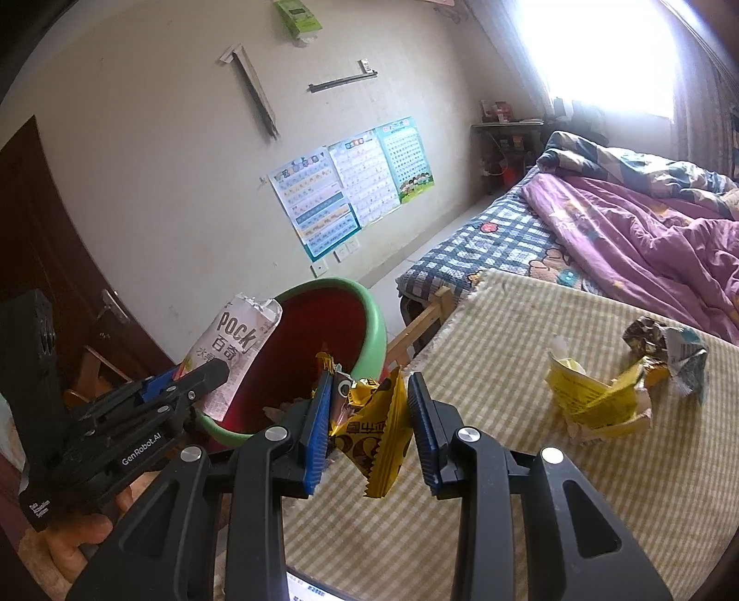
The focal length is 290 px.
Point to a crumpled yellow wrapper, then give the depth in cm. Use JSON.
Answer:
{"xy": [596, 402], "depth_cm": 14.9}

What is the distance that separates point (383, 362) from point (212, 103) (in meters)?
1.491

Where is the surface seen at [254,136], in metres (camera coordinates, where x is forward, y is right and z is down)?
(1.159, -0.589, -0.893)

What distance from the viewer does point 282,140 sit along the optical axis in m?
1.262

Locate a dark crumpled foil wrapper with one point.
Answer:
(665, 345)

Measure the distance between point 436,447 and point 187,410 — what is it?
133mm

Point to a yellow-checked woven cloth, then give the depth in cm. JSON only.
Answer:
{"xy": [408, 531], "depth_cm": 16.9}

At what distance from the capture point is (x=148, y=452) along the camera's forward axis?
0.276ft

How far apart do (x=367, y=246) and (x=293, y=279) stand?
1.798ft

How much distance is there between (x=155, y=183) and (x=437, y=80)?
7.100ft

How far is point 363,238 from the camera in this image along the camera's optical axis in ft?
5.919

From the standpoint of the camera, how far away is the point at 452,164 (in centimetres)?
210.2

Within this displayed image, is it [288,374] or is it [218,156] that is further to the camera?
[218,156]

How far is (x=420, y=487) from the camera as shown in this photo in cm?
19.6

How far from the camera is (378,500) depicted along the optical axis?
0.198 m

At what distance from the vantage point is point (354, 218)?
1711 mm

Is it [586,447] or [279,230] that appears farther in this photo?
[279,230]

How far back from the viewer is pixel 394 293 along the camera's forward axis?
181.3 centimetres

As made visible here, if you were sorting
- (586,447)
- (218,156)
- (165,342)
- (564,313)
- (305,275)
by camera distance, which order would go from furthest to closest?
(305,275), (165,342), (218,156), (564,313), (586,447)

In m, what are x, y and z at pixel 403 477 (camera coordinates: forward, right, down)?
(0.207, 0.028, 0.138)
